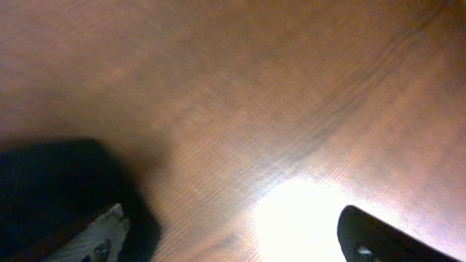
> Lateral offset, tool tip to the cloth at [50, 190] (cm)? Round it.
10 to the left
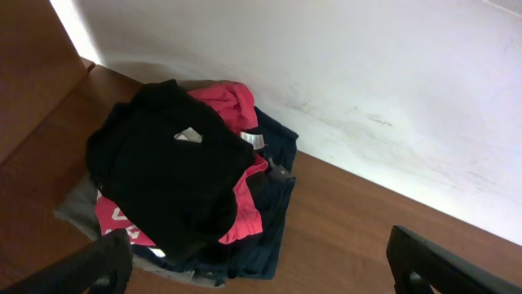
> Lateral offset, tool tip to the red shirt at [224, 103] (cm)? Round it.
6 to the left
